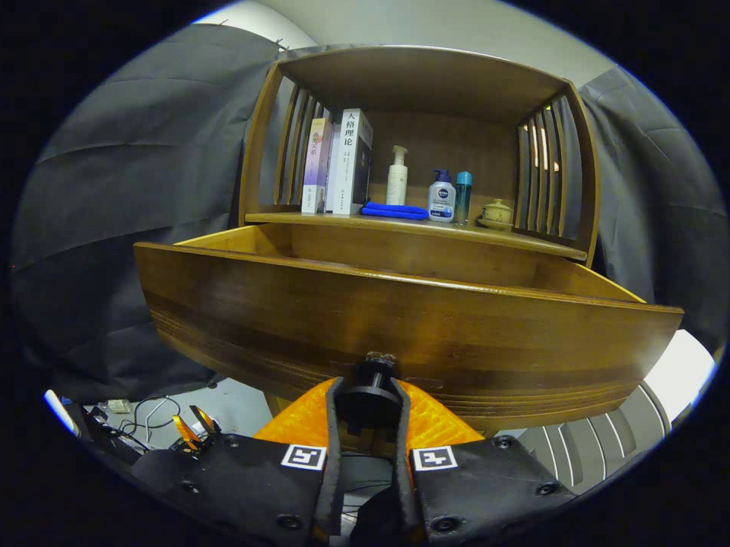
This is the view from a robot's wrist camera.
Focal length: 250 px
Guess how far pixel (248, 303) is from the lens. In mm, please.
About 161 mm.

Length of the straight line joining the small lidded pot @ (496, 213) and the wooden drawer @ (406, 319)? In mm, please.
About 498 mm.

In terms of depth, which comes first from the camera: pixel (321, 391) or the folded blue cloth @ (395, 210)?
Pixel (321, 391).

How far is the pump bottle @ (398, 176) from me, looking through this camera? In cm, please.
About 52.8 cm.

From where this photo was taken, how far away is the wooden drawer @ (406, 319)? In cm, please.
About 13.9 cm.

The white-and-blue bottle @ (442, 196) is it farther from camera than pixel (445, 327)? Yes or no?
Yes.

